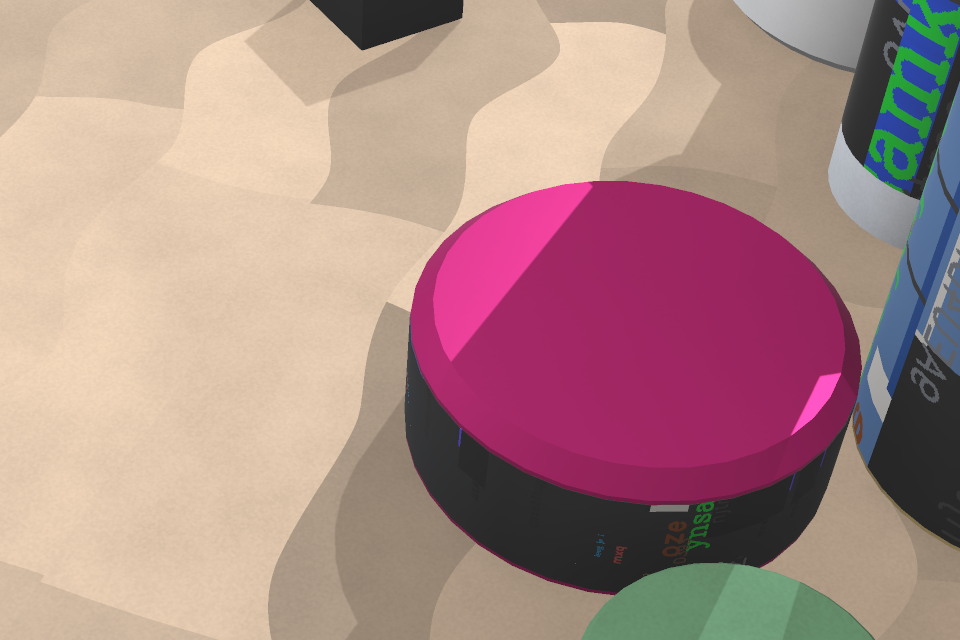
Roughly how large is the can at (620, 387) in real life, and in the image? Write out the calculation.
Actual size ≈ 8.1 cm
Edges: (407, 361), (850, 416)
Apparent size = sqrt((850 - 407)^2 + (416 - 361)^2) = 446 px
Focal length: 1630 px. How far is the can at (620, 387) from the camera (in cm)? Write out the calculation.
Distance = focal length * actual size / apparent size = 1630 * 8.1 / 446 = 29.6 cm
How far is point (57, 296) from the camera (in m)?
0.35
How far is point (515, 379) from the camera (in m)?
0.29
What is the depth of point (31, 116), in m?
0.39
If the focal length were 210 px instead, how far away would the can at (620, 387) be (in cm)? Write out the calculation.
Distance = focal length * actual size / apparent size = 210 * 8.1 / 446 = 3.8 cm
